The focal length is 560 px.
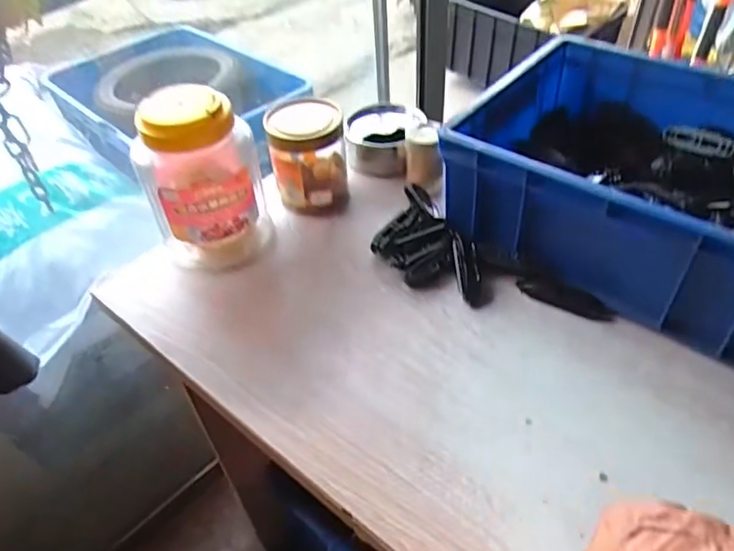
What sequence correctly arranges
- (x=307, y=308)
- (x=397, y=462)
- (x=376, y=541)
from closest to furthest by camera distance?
(x=376, y=541), (x=397, y=462), (x=307, y=308)

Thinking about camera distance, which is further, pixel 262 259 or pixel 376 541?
pixel 262 259

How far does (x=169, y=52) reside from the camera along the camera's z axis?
137.9cm

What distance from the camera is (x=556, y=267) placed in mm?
519

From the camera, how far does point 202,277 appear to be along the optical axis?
1.951 feet

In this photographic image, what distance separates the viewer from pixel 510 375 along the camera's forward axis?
48.3 centimetres

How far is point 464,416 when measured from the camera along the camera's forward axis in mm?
456

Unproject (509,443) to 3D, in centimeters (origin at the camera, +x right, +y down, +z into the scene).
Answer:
(11.2, 13.2, 43.7)

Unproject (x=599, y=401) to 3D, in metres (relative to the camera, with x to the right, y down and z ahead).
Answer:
(0.192, 0.104, 0.460)

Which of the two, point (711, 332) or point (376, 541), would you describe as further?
point (711, 332)

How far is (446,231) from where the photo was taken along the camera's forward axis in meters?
0.581

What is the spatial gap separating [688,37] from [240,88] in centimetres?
147.2

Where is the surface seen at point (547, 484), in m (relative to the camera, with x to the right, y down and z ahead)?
(0.134, 0.155, 0.412)

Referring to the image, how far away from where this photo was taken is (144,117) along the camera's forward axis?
1.625 ft

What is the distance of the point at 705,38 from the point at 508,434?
5.293ft

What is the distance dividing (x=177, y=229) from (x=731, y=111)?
0.580m

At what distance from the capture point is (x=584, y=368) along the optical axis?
1.588 feet

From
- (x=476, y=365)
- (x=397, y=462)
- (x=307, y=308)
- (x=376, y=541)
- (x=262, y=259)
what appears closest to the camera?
(x=376, y=541)

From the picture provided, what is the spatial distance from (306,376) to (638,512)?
0.276 metres

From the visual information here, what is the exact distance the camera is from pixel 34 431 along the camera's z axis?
1022mm

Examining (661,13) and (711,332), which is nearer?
(711,332)

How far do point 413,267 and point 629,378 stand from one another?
0.718 feet

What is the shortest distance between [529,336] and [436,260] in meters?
0.118
